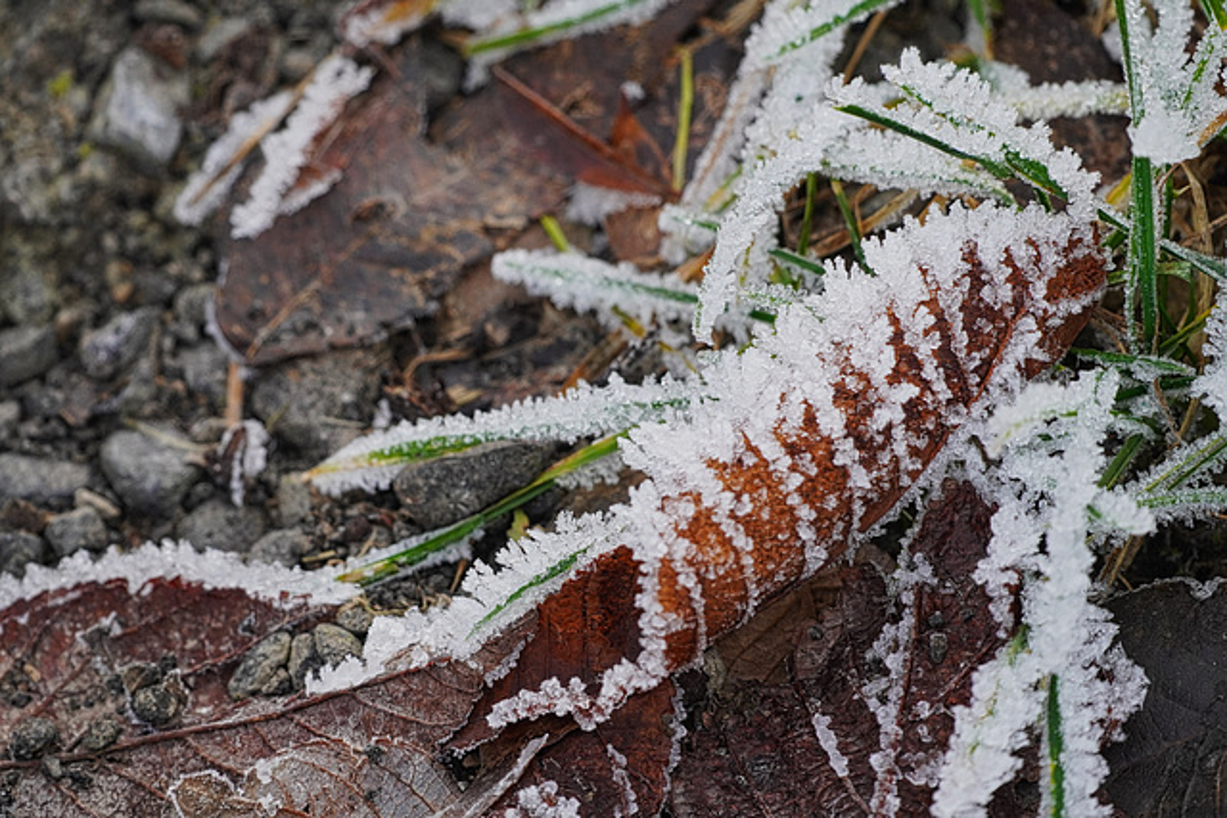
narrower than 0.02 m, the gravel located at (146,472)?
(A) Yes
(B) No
(A) Yes
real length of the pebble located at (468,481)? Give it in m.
0.019 m
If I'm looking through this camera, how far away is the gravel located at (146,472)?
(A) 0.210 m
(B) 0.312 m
(A) 0.210 m
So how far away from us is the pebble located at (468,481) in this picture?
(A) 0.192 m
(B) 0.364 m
(A) 0.192 m
